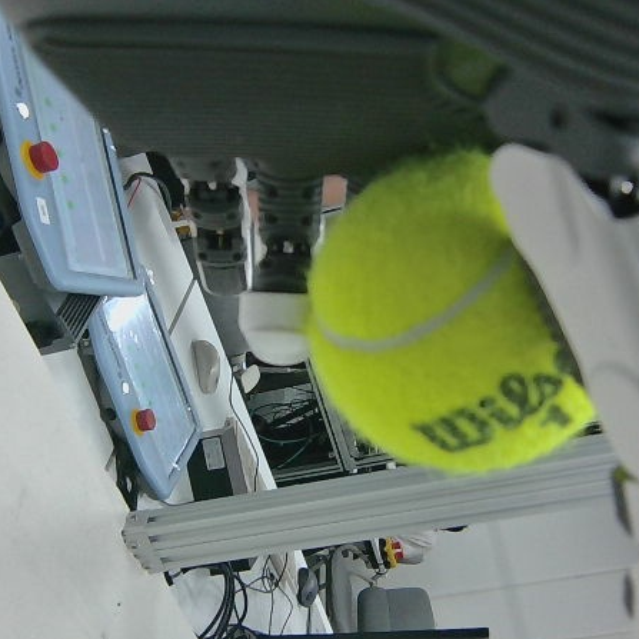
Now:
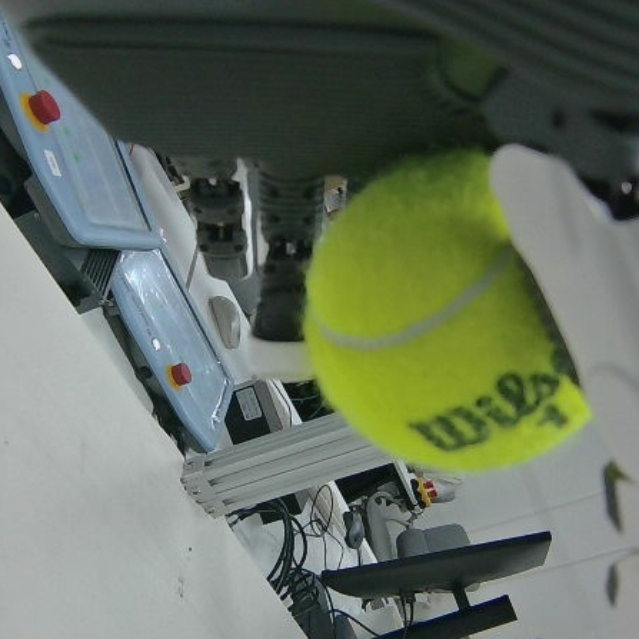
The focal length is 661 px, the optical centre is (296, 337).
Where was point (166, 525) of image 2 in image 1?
[97, 578]
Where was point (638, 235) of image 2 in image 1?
on the gripper
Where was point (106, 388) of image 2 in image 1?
[58, 436]
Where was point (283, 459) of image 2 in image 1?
[226, 524]
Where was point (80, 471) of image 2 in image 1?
[15, 519]
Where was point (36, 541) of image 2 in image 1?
out of view
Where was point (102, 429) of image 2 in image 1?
[45, 478]
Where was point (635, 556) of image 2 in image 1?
on the gripper
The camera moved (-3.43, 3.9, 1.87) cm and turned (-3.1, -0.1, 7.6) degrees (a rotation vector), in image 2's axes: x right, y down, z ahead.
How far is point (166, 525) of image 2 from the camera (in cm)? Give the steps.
Same point in image 1: (97, 578)
Lens distortion: small
Corrected for the turn = (97, 578) rotated by (3.1, 0.1, -7.6) degrees = (133, 562)
Shift in y = 562 - 525 = 37 px
Pixels from centre = 562 - 337 = 225 px
Depth = (focal length · move down - pixels from centre · move ahead) / shift = (661 · 3.9 - 225 · 1.87) / 37 = (2577.9 - 420.75) / 37 = 2157.15 / 37 = 58.3 cm
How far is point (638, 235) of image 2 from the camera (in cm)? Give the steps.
Same point in image 1: it moves with the camera, so can't triangulate
Estimated depth ≈ 7.7 cm
